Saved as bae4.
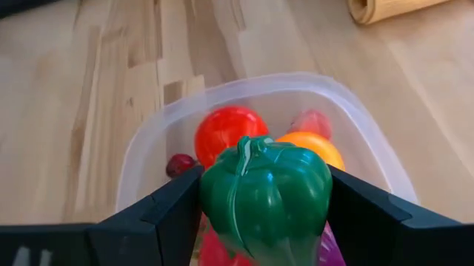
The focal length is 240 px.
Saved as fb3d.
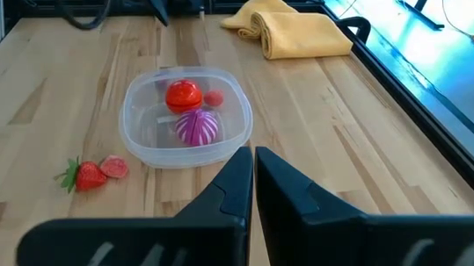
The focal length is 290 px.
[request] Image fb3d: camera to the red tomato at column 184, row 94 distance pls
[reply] 42.5 cm
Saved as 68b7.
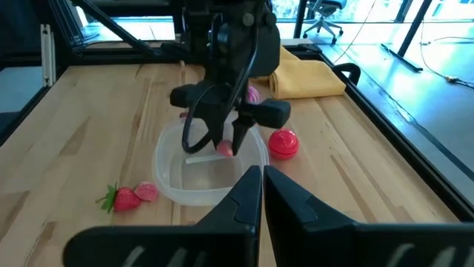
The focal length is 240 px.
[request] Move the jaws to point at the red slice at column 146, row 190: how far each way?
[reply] Left: 15.1 cm, down: 14.7 cm
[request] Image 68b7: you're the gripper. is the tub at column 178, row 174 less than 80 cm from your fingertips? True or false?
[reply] True
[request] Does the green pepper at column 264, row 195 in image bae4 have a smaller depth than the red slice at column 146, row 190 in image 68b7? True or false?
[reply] True
